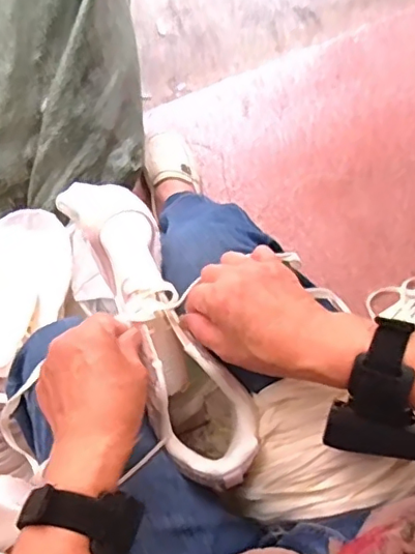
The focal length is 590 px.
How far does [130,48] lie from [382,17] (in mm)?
496

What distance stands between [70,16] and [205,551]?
57.9 cm

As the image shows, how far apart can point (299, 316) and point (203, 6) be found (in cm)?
82.8

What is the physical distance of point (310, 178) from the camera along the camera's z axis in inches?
39.01

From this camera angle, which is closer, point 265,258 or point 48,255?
point 265,258

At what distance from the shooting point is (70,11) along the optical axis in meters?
0.683

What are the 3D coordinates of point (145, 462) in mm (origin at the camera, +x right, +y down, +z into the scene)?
(-48, 143, 444)

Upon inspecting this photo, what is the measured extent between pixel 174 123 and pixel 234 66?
0.502 feet

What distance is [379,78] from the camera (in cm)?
104.8

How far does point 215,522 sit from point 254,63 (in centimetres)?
82.3

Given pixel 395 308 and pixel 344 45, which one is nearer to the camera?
pixel 395 308

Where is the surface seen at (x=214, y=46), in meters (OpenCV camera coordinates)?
(0.010, -0.388, 1.050)

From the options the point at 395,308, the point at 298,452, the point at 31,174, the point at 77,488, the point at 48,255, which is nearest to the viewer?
the point at 77,488

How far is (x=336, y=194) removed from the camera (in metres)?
0.991

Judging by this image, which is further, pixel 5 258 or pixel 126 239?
pixel 5 258

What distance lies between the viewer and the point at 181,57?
3.424 feet

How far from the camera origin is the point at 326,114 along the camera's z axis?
102.8cm

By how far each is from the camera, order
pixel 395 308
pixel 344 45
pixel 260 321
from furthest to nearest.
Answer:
1. pixel 344 45
2. pixel 395 308
3. pixel 260 321

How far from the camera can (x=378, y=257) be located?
0.980 m

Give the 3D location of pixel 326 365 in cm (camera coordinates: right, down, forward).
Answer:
(7.4, 5.6, 37.6)

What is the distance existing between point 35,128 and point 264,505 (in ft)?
1.645

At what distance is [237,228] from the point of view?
1.719 feet

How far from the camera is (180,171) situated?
2.962 feet
